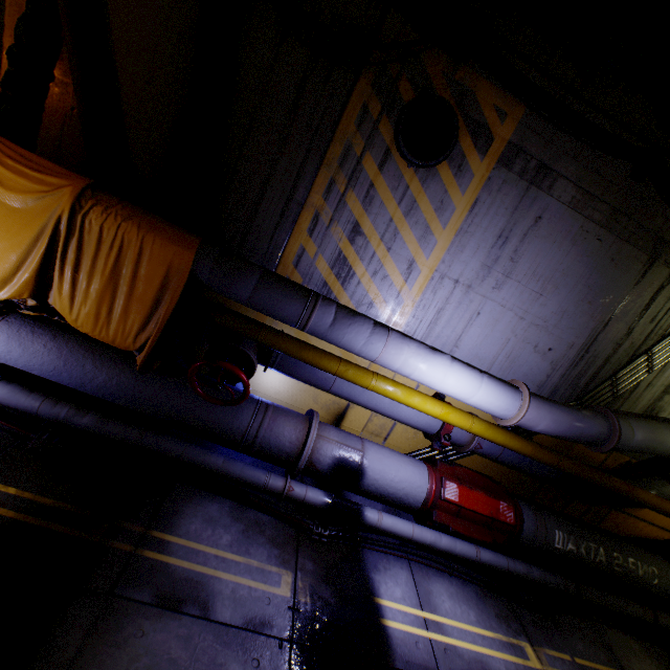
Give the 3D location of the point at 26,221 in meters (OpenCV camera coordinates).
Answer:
(-3.03, -1.12, 3.29)

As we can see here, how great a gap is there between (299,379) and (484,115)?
421 centimetres

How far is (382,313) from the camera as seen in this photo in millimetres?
5078

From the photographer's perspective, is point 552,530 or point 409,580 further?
point 552,530

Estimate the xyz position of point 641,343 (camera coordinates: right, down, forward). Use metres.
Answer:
(4.98, 0.14, 5.45)

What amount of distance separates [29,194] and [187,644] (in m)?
4.16

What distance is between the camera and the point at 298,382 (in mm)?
5363

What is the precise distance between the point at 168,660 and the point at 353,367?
2.98m

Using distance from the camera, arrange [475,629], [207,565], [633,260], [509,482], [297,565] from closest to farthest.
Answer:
1. [207,565]
2. [297,565]
3. [475,629]
4. [633,260]
5. [509,482]

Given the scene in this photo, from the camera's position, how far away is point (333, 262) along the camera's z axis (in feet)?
15.8

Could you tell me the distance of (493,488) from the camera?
16.9 ft

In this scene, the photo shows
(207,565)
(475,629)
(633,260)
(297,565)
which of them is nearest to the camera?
(207,565)

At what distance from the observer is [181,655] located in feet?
7.97

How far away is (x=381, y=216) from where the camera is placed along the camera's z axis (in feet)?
15.2

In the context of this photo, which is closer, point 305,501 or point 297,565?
point 297,565

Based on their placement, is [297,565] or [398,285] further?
[398,285]

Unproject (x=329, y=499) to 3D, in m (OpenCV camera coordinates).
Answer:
(-0.07, 2.01, 4.08)

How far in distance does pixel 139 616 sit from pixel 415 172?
211 inches

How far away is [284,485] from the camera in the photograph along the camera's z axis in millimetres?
3971

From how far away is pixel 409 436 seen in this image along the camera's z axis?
578 centimetres

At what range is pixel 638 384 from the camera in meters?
5.69

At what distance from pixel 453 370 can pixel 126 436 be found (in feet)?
12.5

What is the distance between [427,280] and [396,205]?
115cm
